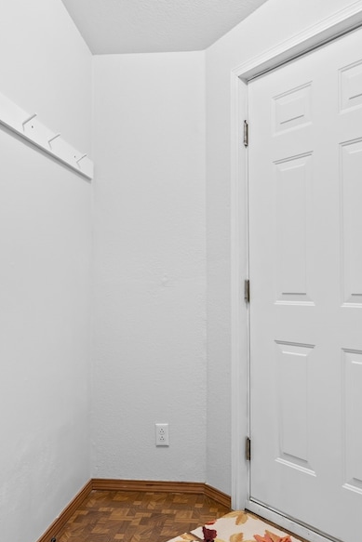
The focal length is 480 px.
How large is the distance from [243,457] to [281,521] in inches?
12.5

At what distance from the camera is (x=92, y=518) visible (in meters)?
2.24

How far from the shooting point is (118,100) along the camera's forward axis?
2.65 m

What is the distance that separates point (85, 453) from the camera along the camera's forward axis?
249 cm

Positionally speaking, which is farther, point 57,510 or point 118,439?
point 118,439

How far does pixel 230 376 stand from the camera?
91.0 inches

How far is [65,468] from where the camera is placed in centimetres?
222

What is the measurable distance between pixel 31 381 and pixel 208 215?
46.2 inches

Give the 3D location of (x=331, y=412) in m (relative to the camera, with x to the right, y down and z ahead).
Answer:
(0.60, 0.56, 1.84)

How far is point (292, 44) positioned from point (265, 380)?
57.2 inches

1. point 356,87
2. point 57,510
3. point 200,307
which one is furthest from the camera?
point 200,307

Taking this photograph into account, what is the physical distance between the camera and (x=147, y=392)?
8.31 ft

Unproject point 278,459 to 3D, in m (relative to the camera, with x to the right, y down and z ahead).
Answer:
(0.43, 0.84, 2.07)

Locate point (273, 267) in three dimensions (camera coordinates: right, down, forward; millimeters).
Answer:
(415, -15, 2124)

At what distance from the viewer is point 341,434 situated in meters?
1.80

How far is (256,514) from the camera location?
2160 millimetres

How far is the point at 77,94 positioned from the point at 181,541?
6.94 feet

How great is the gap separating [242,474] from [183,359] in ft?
2.09

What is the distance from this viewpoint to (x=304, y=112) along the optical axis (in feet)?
6.51

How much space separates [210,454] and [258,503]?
36cm

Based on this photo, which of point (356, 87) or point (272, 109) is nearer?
point (356, 87)

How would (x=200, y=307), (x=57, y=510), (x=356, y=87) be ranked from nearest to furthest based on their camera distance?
(x=356, y=87)
(x=57, y=510)
(x=200, y=307)

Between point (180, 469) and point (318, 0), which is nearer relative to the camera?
point (318, 0)
